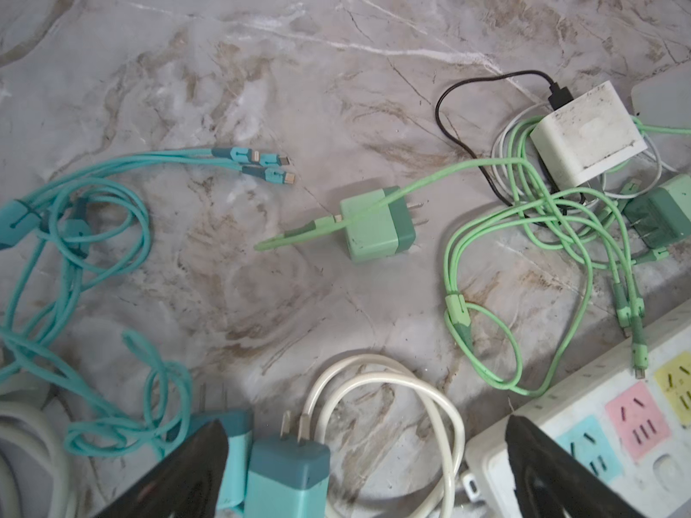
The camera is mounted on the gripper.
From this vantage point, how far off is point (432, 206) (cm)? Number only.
23.0
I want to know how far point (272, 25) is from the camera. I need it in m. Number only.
0.274
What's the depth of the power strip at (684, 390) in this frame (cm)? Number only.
16.8
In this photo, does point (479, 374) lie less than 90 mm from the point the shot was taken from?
No
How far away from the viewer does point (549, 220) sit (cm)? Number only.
22.0
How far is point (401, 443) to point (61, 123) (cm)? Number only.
33.3
